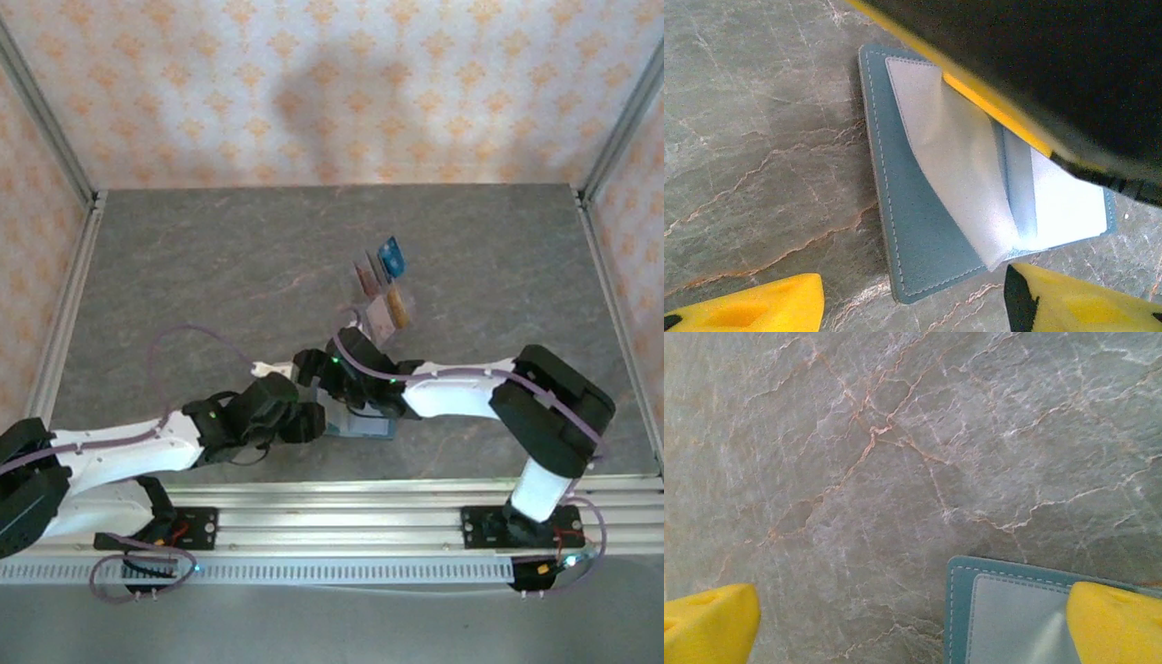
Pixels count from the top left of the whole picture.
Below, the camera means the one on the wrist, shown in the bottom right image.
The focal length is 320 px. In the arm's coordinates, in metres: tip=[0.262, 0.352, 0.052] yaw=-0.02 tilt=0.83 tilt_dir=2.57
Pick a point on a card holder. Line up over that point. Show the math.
Card holder: pixel (1007, 619)
Spot straight below the gripper: (971, 571)
Error right in the image: about 0.014 m
Error up in the image: about -0.015 m
Image right, in the arm's axes = (cos(yaw), sin(yaw)) = (cos(-0.02), sin(-0.02)) = (1.000, -0.020)
Image up, in the arm's axes = (-sin(yaw), cos(yaw)) = (0.020, 1.000)
Move = error right * image right + error up * image up = 0.014 * (1.000, -0.020) + (-0.015) * (0.020, 1.000) = (0.014, -0.015) m
Target = tip + move = (0.262, 0.352) + (0.014, -0.015) = (0.276, 0.337) m
Length of the move = sqrt(0.014^2 + (-0.015)^2) = 0.021 m
Already lined up (within 0.02 m)? 0.021 >= 0.02, so no
